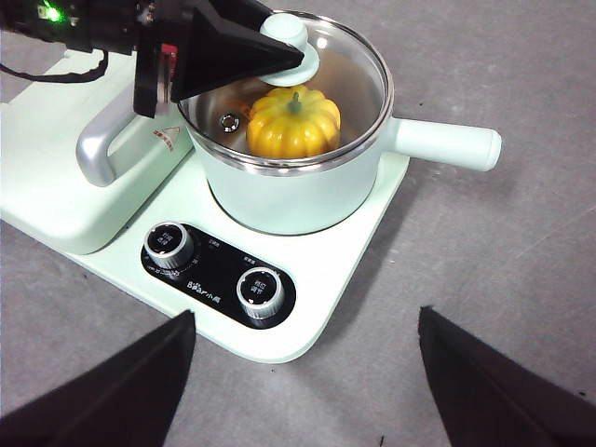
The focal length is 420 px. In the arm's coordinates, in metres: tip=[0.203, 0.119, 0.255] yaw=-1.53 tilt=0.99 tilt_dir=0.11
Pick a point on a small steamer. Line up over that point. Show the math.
Small steamer: at (298, 191)
Where the gripper would land: (335, 442)
Gap right in the image ≈ -0.017 m
Gap up in the image ≈ 0.139 m
Image right, in the arm's axes = (cos(yaw), sin(yaw)) = (cos(-1.53), sin(-1.53)) = (0.041, -0.999)
Image up, in the arm's axes = (-sin(yaw), cos(yaw)) = (0.999, 0.041)
Move = gap right × image right + gap up × image up = -0.017 × (0.041, -0.999) + 0.139 × (0.999, 0.041) = (0.138, 0.023) m
New position = tip + move = (0.203, 0.119) + (0.138, 0.023) = (0.341, 0.142) m
Length of the move = √(0.138² + 0.023²) = 0.140 m
Lined up before the move (within 0.02 m)? 0.140 ≥ 0.02, so no
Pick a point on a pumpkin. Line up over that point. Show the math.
Pumpkin: at (291, 124)
Where the gripper would land: (335, 442)
Gap right in the image ≈ -0.025 m
Gap up in the image ≈ 0.213 m
Image right, in the arm's axes = (cos(yaw), sin(yaw)) = (cos(-1.53), sin(-1.53)) = (0.041, -0.999)
Image up, in the arm's axes = (-sin(yaw), cos(yaw)) = (0.999, 0.041)
Move = gap right × image right + gap up × image up = -0.025 × (0.041, -0.999) + 0.213 × (0.999, 0.041) = (0.212, 0.034) m
New position = tip + move = (0.203, 0.119) + (0.212, 0.034) = (0.415, 0.153) m
Length of the move = √(0.212² + 0.034²) = 0.215 m
Lined up before the move (within 0.02 m)? 0.215 ≥ 0.02, so no
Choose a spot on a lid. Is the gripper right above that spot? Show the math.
Lid: at (358, 60)
Where the gripper would land: (335, 442)
Gap right in the image ≈ 0.031 m
Gap up in the image ≈ 0.241 m
Image right, in the arm's axes = (cos(yaw), sin(yaw)) = (cos(-1.53), sin(-1.53)) = (0.041, -0.999)
Image up, in the arm's axes = (-sin(yaw), cos(yaw)) = (0.999, 0.041)
Move = gap right × image right + gap up × image up = 0.031 × (0.041, -0.999) + 0.241 × (0.999, 0.041) = (0.242, -0.021) m
New position = tip + move = (0.203, 0.119) + (0.242, -0.021) = (0.445, 0.098) m
Length of the move = √(0.242² + (-0.021)²) = 0.243 m
Lined up (within 0.02 m)? 0.243 ≥ 0.02, so no
